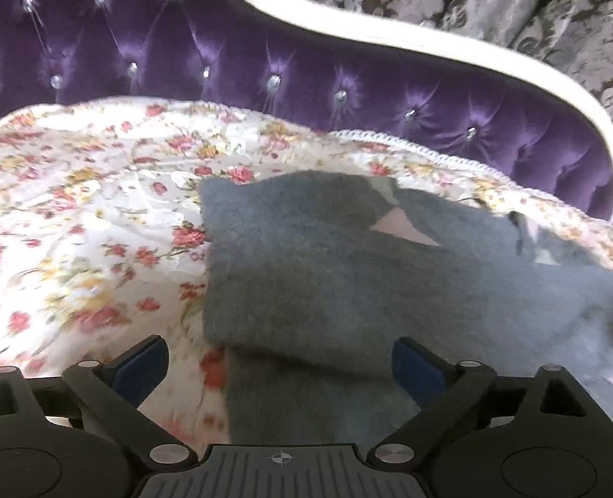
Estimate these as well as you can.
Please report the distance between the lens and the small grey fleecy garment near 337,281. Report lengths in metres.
0.212 m

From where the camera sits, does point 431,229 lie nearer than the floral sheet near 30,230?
no

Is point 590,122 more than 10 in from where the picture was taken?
yes

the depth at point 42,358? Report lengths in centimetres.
13.4 cm

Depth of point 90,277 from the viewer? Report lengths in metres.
0.177 m

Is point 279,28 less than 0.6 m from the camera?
yes

